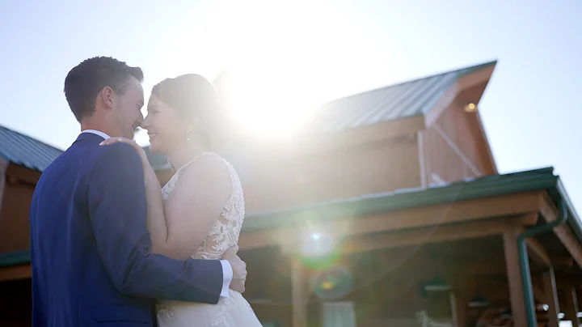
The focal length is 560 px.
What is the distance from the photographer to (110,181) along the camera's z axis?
87.3 inches

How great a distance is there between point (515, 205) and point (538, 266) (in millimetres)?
3555

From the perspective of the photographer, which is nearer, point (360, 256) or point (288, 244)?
point (288, 244)

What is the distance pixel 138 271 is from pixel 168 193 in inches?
19.2

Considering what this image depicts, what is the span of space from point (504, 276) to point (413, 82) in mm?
6878

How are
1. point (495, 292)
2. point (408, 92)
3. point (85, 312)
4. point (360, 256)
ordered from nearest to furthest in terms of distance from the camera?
point (85, 312) → point (360, 256) → point (495, 292) → point (408, 92)

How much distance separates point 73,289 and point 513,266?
548 centimetres

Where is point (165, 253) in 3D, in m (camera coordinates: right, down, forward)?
(-0.51, 0.36, 2.25)

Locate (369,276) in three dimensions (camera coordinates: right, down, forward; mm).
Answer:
(1584, 2290, 11289)

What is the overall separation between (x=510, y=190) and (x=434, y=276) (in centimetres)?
544

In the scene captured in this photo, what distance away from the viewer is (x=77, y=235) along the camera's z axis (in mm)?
2211

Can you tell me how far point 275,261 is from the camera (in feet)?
33.1

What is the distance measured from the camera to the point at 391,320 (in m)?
11.7

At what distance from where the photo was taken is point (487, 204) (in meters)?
6.30

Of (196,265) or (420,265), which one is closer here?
(196,265)

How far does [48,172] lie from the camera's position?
241 centimetres

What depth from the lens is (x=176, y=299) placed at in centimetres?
222

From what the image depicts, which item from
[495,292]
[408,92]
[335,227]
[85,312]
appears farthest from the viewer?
[408,92]

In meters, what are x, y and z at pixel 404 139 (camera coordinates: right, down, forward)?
(2.55, -0.54, 12.50)

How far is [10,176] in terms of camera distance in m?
15.0

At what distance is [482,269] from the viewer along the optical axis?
409 inches

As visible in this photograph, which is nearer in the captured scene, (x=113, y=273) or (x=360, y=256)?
(x=113, y=273)

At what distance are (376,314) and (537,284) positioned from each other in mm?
3299
